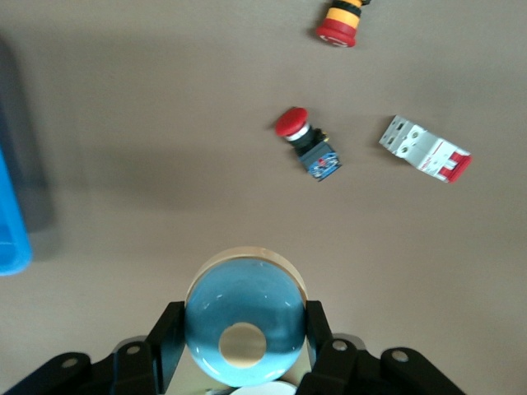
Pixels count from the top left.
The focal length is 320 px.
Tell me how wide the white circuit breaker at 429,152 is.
3.5 cm
